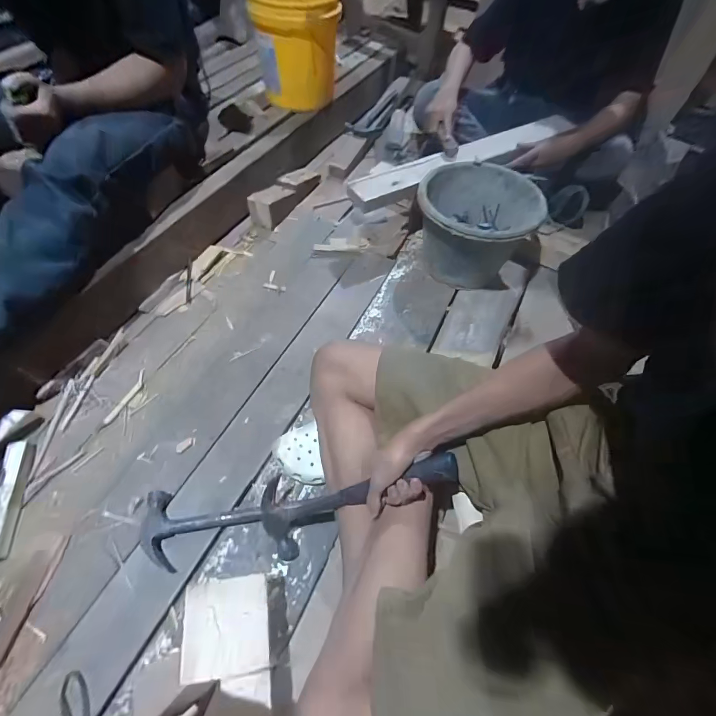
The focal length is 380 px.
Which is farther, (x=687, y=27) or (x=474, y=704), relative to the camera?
(x=687, y=27)

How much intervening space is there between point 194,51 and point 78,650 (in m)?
1.22

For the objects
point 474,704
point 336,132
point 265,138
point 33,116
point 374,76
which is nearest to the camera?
point 474,704

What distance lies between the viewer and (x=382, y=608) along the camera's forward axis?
426mm

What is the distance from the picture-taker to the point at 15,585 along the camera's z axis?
1.795 ft

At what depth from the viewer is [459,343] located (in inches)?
34.64

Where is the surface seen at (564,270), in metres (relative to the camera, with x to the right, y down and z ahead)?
(0.181, -0.076, 0.337)

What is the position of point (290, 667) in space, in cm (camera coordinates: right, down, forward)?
(-9.3, 42.8, 50.5)

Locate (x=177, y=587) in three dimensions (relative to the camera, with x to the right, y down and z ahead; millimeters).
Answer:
(-269, 344, 547)

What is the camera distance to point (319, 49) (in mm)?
1079

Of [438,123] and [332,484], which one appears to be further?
[438,123]

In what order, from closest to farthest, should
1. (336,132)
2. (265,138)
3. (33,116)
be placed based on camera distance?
(33,116) → (265,138) → (336,132)

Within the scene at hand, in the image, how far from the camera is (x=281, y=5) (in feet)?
3.33

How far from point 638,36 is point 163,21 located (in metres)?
1.35

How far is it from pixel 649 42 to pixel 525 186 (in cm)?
79.0

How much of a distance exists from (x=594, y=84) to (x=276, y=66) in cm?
104.2

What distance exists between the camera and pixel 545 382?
17.50 inches

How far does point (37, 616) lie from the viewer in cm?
53.2

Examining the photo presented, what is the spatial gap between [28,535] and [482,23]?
1.53 metres

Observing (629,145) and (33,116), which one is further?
(629,145)

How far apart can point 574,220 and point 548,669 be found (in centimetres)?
110.2

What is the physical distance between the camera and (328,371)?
1.943ft

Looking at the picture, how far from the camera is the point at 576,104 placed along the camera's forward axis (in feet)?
4.43
